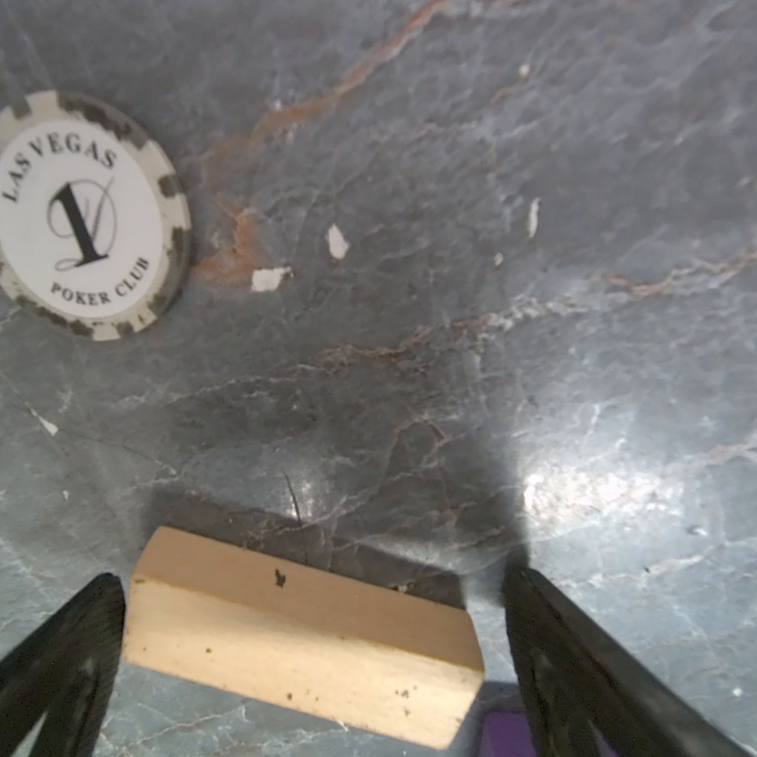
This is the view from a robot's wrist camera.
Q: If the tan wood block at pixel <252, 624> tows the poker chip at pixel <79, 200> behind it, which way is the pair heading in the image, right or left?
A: right
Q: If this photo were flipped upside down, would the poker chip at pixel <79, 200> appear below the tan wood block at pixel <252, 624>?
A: yes
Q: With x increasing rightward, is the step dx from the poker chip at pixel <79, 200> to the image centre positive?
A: yes
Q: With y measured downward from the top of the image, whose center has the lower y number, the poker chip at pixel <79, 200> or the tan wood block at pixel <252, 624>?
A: the poker chip
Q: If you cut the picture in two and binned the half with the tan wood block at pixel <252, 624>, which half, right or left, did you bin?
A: left
